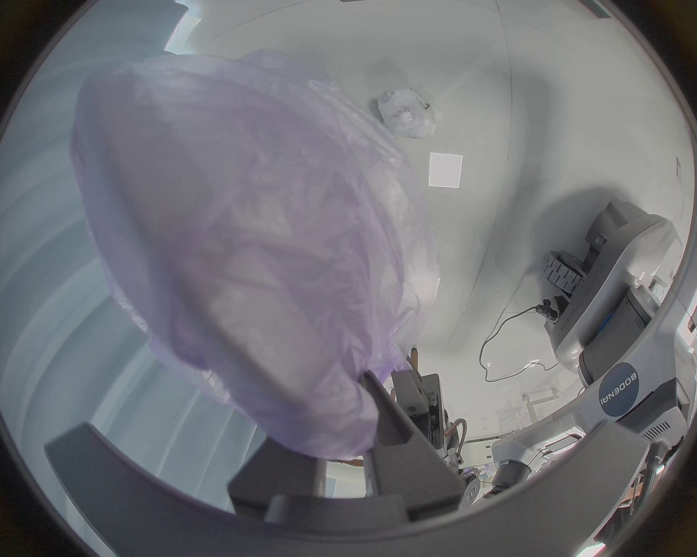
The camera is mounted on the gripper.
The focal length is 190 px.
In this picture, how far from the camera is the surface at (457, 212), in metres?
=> 0.366 m, roughly.
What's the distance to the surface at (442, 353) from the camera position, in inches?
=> Estimated at 25.6 in.
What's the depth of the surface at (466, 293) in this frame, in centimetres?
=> It's 47.9 cm away.
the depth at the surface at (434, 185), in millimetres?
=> Around 346 mm.
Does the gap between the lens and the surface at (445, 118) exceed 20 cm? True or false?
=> true
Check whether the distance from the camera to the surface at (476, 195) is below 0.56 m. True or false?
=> true
